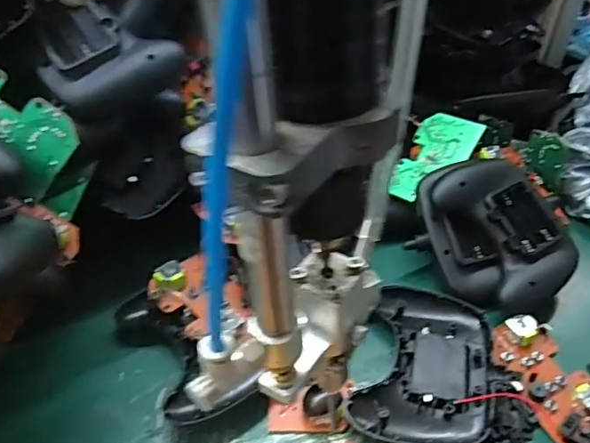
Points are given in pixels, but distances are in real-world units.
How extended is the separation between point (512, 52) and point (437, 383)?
327 mm

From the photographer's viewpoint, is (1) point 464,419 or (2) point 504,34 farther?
(2) point 504,34

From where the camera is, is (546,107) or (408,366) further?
(546,107)

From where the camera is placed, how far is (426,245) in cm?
43.3

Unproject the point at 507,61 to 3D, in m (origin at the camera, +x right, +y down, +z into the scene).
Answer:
(0.205, -0.153, 0.511)

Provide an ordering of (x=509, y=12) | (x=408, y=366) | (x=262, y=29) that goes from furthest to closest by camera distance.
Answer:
1. (x=509, y=12)
2. (x=408, y=366)
3. (x=262, y=29)

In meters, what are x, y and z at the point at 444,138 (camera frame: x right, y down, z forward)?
(0.136, -0.075, 0.486)

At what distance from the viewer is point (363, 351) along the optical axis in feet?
1.27

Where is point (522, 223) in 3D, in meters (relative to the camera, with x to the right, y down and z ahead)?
(0.181, 0.002, 0.420)

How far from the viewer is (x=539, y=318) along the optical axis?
0.40 metres

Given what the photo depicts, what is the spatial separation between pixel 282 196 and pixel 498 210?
338 millimetres

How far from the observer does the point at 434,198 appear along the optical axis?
420 mm

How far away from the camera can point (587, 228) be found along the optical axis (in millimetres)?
486

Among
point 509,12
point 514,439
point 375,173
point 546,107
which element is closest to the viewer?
point 375,173

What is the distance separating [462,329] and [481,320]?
15 millimetres

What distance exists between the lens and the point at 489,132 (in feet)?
1.69

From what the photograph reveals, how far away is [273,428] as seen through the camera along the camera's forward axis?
34.4 centimetres

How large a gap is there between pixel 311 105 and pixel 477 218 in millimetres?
324

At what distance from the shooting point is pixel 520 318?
1.281 ft

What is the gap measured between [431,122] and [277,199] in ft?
1.35

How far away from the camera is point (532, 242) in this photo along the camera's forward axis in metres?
0.41

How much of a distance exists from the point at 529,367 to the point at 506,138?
0.23 m

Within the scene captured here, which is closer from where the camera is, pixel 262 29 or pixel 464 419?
pixel 262 29
